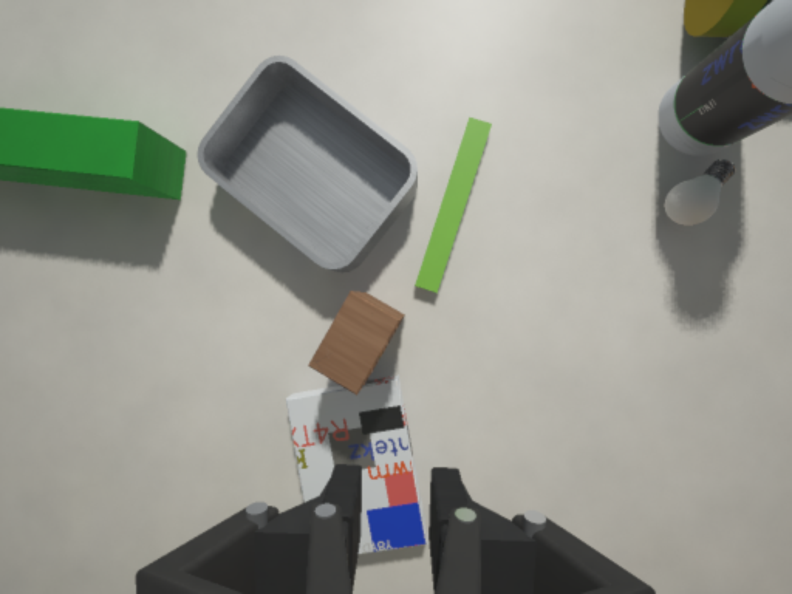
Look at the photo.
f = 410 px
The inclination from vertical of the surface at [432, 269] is 90°.
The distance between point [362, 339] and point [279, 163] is 13 cm.
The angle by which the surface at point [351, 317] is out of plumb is 90°.
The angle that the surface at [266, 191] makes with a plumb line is 90°.
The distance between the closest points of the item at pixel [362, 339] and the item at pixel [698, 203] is 16 cm.
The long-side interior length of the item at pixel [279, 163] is 10 cm.
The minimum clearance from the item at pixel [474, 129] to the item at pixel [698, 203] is 11 cm.
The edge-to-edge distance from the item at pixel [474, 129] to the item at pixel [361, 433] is 5 cm.
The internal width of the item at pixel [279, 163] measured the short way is 7 cm.
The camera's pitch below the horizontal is 87°.
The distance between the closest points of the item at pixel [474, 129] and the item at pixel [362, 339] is 2 cm.
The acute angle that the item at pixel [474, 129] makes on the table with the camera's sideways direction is 72°.
